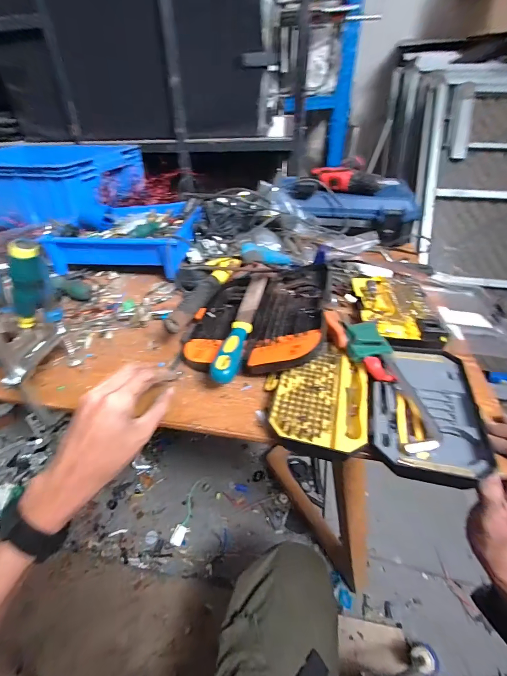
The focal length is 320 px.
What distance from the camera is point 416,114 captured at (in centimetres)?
157.6

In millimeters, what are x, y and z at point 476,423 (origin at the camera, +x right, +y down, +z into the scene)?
(237, 92, 365)

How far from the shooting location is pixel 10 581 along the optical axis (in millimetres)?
256

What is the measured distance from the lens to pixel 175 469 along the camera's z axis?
3.608 feet

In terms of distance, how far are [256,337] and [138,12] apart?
1.148 metres

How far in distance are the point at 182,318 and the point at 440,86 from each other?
65.08 inches

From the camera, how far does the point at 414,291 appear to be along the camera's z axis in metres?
0.562

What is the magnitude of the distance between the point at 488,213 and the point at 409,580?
1.430 m

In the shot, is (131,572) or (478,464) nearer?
(478,464)

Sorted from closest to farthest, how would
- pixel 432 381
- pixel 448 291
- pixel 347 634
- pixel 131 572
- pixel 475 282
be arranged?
1. pixel 432 381
2. pixel 448 291
3. pixel 347 634
4. pixel 131 572
5. pixel 475 282

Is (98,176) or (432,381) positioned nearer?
(432,381)

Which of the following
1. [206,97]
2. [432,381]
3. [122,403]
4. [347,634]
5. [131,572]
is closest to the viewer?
[122,403]

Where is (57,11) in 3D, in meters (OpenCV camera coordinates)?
(-0.556, -0.925, 0.877)

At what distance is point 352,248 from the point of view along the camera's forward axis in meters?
0.678

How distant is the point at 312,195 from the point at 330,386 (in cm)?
54.0

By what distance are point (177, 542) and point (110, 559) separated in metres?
0.188

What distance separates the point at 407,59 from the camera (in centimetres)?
179.2

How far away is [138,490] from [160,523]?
0.129m

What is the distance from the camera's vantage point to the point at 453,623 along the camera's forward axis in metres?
0.813

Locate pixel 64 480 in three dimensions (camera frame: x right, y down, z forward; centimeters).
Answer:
(-17.9, 13.4, 29.4)

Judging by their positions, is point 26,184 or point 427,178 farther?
point 427,178

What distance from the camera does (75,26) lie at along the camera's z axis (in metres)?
0.915

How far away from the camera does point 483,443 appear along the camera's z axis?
0.343 meters
